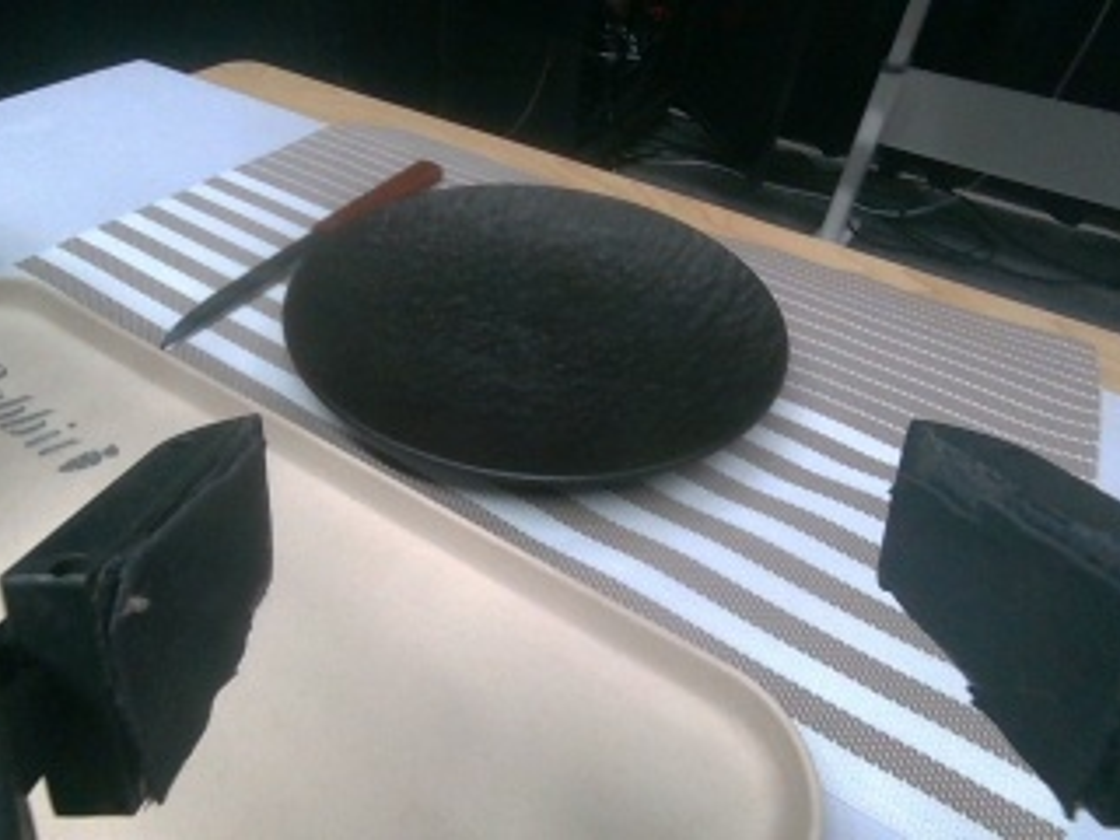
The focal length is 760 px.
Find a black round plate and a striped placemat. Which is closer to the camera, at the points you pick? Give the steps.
Black round plate: pixel (540, 341), depth ≈ 32.6 cm
Striped placemat: pixel (729, 547), depth ≈ 25.8 cm
Depths: 25.8 < 32.6
Closer: striped placemat
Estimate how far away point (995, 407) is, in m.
0.323
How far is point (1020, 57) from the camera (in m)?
1.528
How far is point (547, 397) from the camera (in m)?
0.297
